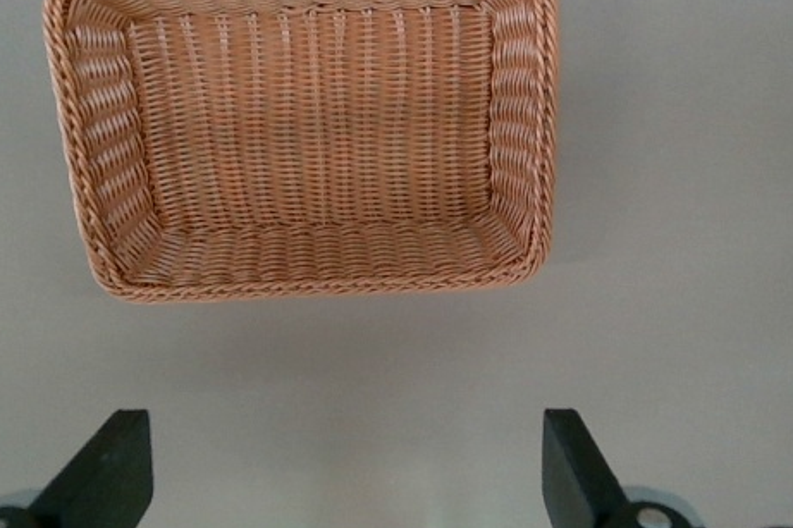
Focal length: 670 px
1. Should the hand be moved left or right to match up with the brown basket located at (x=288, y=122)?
Left
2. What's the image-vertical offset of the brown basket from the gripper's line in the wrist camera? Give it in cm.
6.9cm up
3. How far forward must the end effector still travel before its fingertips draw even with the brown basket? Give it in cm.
Roughly 36.6cm
